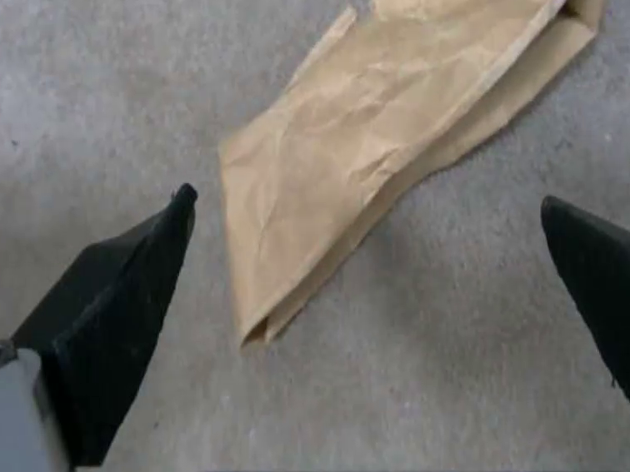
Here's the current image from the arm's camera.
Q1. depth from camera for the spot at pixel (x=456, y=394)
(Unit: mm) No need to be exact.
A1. Approx. 194 millimeters.

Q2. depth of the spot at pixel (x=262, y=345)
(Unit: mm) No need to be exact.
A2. Approx. 231 millimeters.

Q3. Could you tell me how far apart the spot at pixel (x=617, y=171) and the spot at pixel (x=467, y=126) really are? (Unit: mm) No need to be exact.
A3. Approx. 74 millimeters.

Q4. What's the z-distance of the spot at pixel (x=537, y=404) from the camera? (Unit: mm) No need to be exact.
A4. Approx. 182 millimeters.

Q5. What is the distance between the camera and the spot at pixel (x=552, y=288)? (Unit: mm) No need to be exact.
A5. Approx. 189 millimeters.

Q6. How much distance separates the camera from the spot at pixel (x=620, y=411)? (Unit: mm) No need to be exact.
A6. Approx. 171 millimeters.

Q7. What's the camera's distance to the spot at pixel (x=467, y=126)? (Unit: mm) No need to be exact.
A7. Approx. 197 millimeters.

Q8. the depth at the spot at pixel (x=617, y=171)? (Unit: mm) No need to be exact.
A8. Approx. 186 millimeters.

